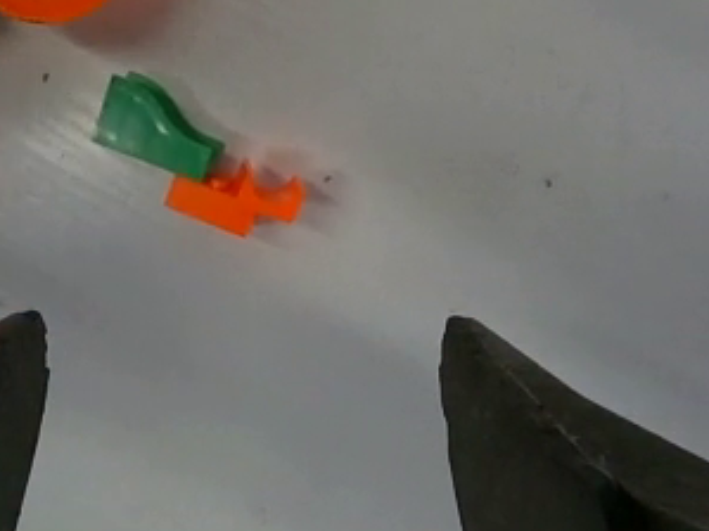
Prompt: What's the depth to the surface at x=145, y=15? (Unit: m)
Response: About 0.246 m from the camera.

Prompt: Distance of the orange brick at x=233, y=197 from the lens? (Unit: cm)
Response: Maybe 24.0 cm.

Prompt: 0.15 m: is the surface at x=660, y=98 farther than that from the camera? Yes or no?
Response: Yes

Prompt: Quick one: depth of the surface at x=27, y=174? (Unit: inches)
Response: The surface at x=27, y=174 sits about 10.3 in away.

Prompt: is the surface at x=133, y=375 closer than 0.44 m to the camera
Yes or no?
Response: Yes

